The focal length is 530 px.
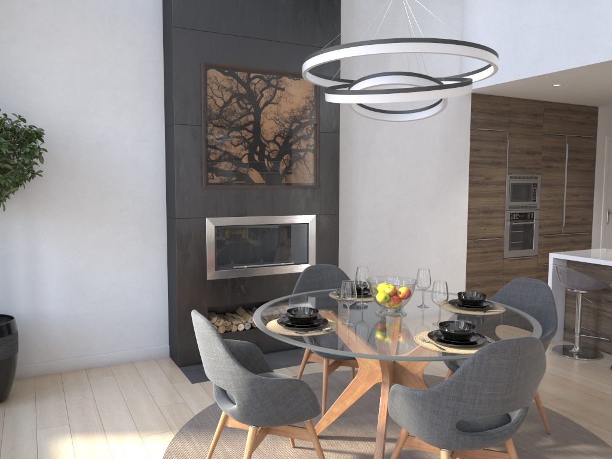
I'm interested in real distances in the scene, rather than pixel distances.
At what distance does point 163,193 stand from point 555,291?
3.67 metres

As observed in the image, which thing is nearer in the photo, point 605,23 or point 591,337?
point 605,23

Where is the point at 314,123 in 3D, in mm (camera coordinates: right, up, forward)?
(71, 931, 4653)

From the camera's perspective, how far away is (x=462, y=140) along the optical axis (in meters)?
5.91

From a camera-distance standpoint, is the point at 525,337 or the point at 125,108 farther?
the point at 125,108

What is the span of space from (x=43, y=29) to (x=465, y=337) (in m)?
3.66

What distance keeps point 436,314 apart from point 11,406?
2831 millimetres

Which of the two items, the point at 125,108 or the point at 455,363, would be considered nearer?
the point at 455,363

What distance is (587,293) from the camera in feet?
15.8

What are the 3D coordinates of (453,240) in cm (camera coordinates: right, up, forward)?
(166, -12, 596)

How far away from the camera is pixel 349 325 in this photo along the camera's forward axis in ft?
8.68

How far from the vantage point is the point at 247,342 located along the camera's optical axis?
287cm

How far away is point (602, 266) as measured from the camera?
4.69 m

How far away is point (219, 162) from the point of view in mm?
4284

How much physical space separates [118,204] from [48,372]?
141 centimetres

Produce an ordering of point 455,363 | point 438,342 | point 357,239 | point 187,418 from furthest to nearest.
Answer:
1. point 357,239
2. point 187,418
3. point 455,363
4. point 438,342

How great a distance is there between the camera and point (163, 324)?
452 centimetres

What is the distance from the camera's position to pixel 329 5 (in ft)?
15.3

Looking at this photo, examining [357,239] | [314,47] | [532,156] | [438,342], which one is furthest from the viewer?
[532,156]

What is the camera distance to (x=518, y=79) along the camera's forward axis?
17.0ft

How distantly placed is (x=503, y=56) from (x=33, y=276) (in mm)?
4735

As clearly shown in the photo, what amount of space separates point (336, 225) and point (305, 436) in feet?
8.35

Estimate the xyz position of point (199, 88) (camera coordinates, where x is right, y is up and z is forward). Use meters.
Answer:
(-0.84, 1.11, 4.18)
